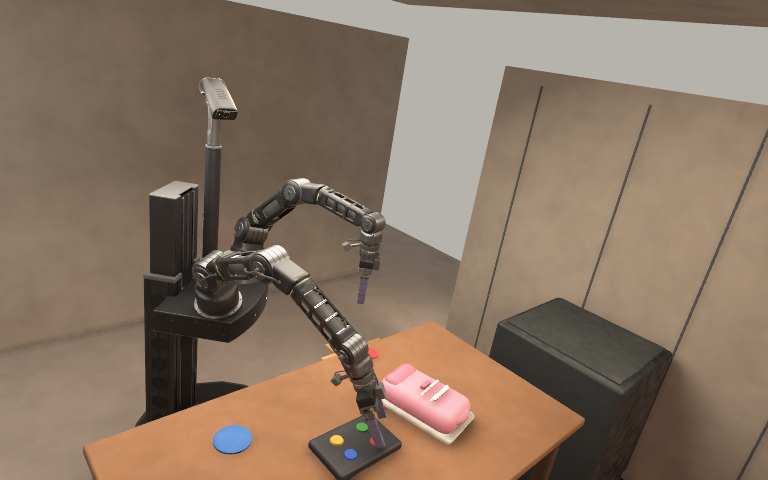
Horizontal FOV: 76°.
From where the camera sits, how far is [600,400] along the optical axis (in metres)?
1.90

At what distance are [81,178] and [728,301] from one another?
3148 millimetres

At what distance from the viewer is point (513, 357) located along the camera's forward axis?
2164 millimetres

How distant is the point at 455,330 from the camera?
10.495 ft

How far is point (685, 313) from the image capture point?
218.8 centimetres

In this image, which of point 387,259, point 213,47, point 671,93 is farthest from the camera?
point 387,259

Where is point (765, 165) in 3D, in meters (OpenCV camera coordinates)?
(1.481, -0.289, 1.913)

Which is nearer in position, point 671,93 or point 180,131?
point 671,93

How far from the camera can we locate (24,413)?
2.29 metres

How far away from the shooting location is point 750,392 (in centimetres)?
204.7

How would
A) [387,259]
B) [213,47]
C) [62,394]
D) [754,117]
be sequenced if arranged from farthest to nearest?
[387,259] → [213,47] → [62,394] → [754,117]

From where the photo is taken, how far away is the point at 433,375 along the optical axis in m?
1.72

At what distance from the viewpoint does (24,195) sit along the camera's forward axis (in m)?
2.47

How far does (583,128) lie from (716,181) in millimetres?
627

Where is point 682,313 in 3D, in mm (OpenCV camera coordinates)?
(1331, 328, 2197)

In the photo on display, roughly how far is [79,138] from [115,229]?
21.39 inches

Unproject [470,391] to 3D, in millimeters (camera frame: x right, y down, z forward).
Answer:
(292, 512, 1666)

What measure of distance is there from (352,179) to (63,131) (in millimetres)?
1964

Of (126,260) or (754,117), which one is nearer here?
(754,117)

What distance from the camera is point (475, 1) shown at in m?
2.94

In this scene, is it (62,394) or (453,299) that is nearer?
(62,394)

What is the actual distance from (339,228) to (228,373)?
5.118ft

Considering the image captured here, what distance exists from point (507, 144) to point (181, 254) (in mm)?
1814
